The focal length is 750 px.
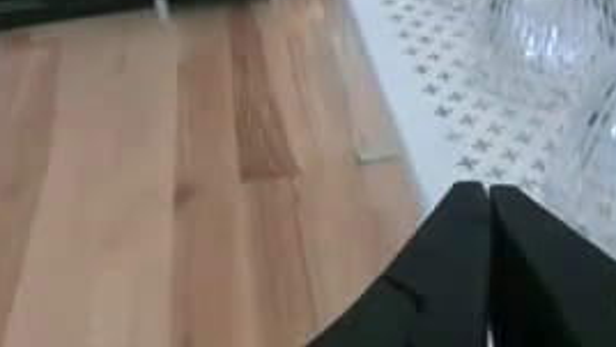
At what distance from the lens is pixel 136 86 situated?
2.037ft

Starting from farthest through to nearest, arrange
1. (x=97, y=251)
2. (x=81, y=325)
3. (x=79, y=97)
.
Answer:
(x=79, y=97)
(x=97, y=251)
(x=81, y=325)

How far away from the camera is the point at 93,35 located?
0.698 meters

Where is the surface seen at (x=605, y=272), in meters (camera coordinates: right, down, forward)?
(0.030, 0.010, 0.074)

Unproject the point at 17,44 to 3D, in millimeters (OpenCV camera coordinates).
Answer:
(-257, -117, 703)

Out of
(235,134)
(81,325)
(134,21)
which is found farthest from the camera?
(134,21)

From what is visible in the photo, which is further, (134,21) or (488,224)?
(134,21)

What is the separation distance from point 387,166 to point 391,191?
0.98 inches

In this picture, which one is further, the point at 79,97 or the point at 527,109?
the point at 79,97

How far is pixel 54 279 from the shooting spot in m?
0.466

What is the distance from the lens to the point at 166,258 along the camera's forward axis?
1.526 ft

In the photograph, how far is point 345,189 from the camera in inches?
19.25

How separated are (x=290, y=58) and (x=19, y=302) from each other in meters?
0.279

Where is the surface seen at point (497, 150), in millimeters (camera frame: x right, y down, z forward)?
(67, -8, 259)

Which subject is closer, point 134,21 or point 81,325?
point 81,325

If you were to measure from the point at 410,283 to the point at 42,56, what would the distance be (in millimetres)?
658

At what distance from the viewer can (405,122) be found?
27.8 cm

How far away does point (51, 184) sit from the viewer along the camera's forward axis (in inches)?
21.10

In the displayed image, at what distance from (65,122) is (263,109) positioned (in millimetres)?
148

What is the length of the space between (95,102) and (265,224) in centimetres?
21.2

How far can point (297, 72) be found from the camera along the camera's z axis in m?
0.606

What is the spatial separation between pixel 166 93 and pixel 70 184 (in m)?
0.114

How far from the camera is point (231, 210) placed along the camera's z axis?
49.1 centimetres
